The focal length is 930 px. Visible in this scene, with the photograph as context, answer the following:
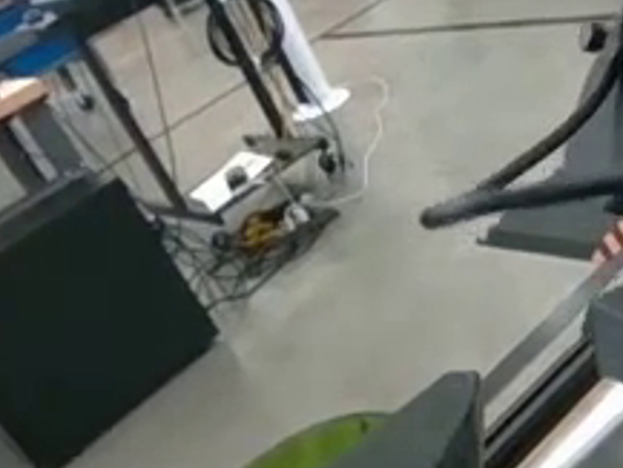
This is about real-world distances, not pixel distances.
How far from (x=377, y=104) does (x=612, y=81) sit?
12.437 feet

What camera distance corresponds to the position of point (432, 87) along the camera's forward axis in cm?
396.3

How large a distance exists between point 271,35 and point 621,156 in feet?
11.088

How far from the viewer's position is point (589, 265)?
226.4 cm

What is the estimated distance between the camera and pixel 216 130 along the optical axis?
13.481ft

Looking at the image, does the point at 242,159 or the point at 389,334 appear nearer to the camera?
the point at 389,334

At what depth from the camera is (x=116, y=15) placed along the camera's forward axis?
3297 mm

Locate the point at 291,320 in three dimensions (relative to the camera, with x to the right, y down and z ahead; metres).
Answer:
(-0.047, 0.248, 2.763)

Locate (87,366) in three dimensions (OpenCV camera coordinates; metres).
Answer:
(-0.568, 0.350, 2.644)

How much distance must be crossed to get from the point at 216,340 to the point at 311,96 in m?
1.318

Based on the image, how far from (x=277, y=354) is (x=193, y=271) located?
727 mm

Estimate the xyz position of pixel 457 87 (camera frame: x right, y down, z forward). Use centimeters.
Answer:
(60.3, -60.3, 381.8)

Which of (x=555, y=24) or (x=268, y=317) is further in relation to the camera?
(x=555, y=24)

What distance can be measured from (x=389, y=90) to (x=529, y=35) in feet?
2.187

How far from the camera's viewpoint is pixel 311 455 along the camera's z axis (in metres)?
0.330

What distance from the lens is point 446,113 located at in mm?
3628

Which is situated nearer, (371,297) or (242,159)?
(371,297)

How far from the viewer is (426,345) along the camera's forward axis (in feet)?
7.559

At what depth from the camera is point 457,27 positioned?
4.470 m

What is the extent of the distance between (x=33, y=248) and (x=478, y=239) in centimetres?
114.9

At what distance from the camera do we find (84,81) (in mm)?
3724
